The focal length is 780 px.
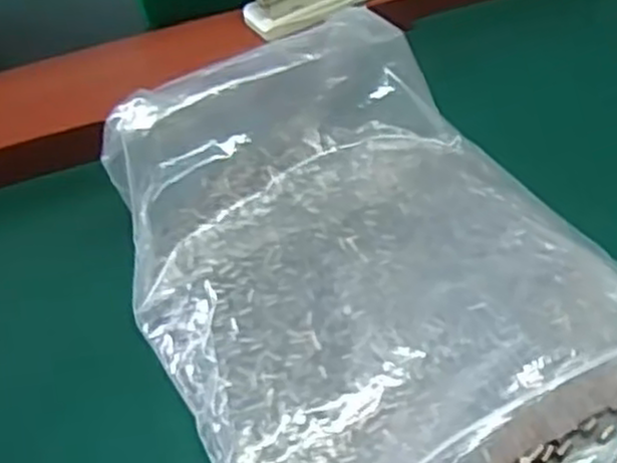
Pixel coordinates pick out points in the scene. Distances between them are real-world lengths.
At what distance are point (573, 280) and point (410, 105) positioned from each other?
128 millimetres

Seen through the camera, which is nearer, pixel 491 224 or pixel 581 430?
pixel 581 430

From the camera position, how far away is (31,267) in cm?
71.5

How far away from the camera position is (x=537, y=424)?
28.5 cm

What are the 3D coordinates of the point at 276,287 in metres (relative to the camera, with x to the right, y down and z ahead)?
(-0.014, 0.026, 0.354)

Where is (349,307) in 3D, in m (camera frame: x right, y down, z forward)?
(0.019, 0.033, 0.338)

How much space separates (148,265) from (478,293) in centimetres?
14.7

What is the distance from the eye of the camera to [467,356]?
0.313 meters

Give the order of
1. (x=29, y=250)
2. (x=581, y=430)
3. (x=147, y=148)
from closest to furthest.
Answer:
(x=581, y=430), (x=147, y=148), (x=29, y=250)

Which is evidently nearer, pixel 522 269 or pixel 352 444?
pixel 352 444

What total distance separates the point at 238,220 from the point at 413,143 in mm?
100

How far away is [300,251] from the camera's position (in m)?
0.366

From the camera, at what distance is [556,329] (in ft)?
1.024

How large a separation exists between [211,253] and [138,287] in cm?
3.6

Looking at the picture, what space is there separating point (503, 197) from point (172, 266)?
6.24 inches

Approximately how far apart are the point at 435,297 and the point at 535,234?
0.056m

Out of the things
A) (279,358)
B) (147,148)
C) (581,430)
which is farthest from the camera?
(147,148)

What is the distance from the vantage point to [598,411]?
0.943 feet

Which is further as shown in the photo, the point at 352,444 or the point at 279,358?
the point at 279,358

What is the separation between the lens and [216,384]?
1.012 ft

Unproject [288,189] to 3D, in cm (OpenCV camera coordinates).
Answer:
(-0.9, -2.1, 38.3)

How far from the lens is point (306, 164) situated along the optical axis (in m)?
0.392

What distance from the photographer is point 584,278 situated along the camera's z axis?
324mm
